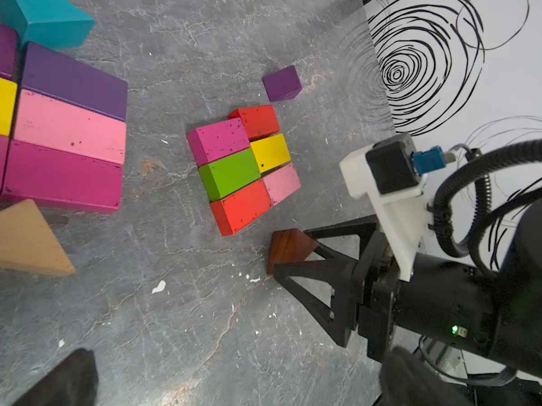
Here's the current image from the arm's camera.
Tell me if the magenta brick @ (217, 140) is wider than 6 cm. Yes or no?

No.

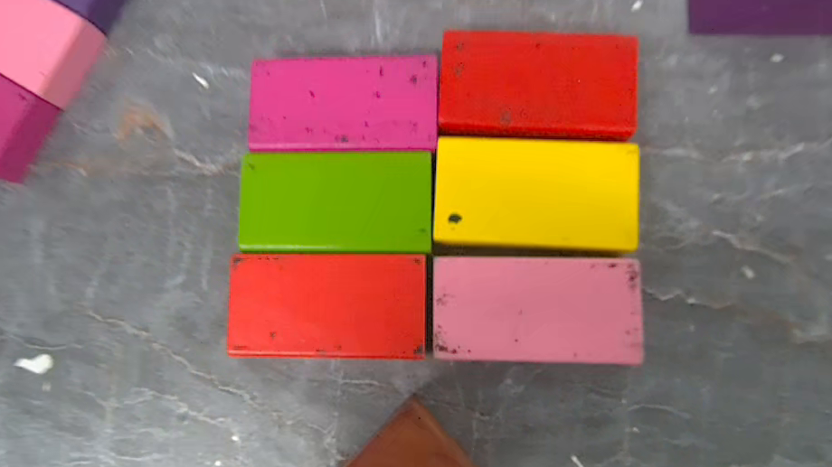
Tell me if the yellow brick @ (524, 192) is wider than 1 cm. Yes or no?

Yes.

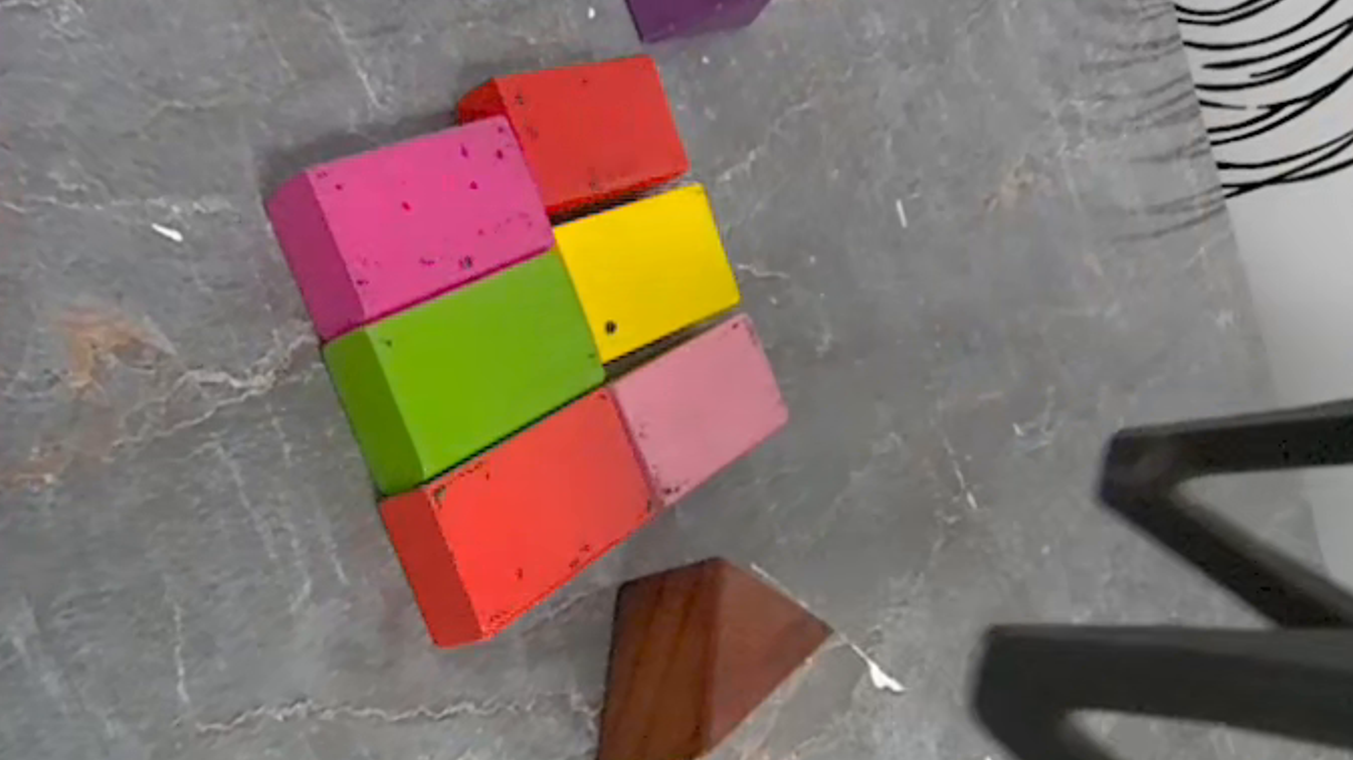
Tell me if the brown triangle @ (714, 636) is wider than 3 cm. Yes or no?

Yes.

